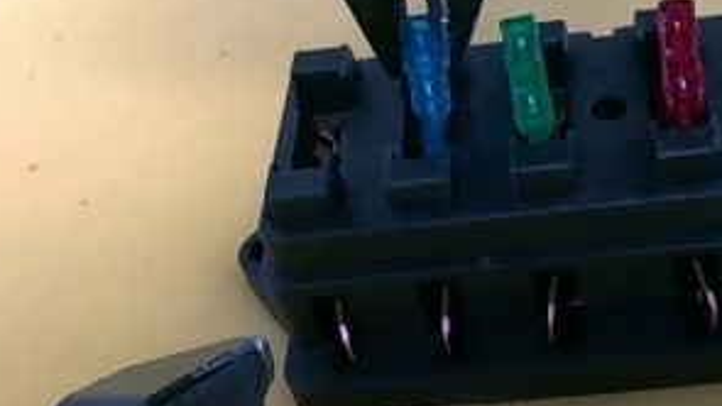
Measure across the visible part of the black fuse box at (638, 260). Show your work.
Actual span: about 4.8 cm
Endpoints: (613, 34), (653, 384)
Apparent span = sqrt((653 - 613)^2 + (384 - 34)^2) = 352 px
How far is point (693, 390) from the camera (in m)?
0.133
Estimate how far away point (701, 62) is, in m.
0.119
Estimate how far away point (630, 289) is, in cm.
12.5
